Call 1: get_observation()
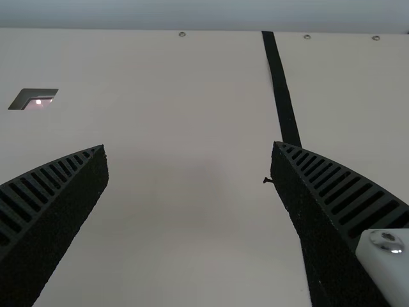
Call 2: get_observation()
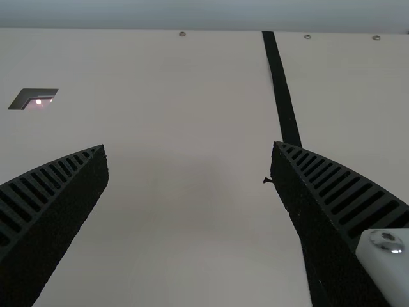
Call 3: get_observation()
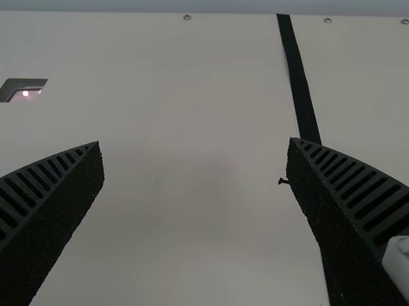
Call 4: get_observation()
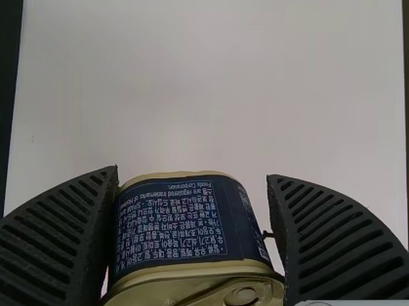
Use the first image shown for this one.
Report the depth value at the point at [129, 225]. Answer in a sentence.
The distance from the camera to the point at [129, 225] is 275 millimeters.
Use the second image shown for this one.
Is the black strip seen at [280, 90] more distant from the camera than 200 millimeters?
yep
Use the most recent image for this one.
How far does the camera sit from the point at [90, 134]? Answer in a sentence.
Looking through the camera, the point at [90, 134] is about 234 millimeters away.
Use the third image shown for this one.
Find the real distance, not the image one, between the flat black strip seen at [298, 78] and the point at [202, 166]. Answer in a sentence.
Between the flat black strip seen at [298, 78] and the point at [202, 166], the distance is 205 millimeters.
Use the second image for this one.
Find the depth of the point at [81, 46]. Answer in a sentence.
The z-distance from the camera to the point at [81, 46] is 494 millimeters.
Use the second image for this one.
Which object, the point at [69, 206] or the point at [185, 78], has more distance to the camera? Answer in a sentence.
Comparing how far the point at [69, 206] and the point at [185, 78] are from the camera, the farther is the point at [185, 78].
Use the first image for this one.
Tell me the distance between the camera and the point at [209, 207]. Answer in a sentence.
From where the picture was taken, the point at [209, 207] is about 287 millimeters away.
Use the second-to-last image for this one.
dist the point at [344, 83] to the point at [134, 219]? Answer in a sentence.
Measured in 3D, the distance from the point at [344, 83] to the point at [134, 219] is 339 millimeters.
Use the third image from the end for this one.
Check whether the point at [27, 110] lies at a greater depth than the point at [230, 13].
nope
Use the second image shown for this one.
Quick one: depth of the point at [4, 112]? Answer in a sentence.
From the lens, the point at [4, 112] is about 383 millimeters away.
